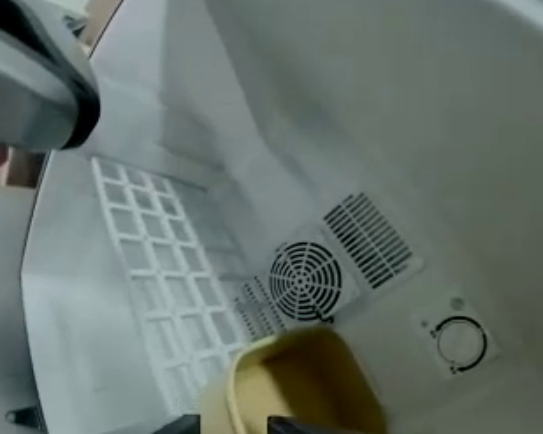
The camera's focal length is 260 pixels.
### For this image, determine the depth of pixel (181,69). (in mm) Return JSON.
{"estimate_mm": 229}

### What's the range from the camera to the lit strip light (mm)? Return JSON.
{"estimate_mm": null}

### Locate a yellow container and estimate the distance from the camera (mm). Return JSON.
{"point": [310, 378], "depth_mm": 207}

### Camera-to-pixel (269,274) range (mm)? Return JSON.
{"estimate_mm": 287}

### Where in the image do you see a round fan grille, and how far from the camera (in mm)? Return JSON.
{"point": [303, 273], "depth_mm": 262}

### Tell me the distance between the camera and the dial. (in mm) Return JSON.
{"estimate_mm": 176}

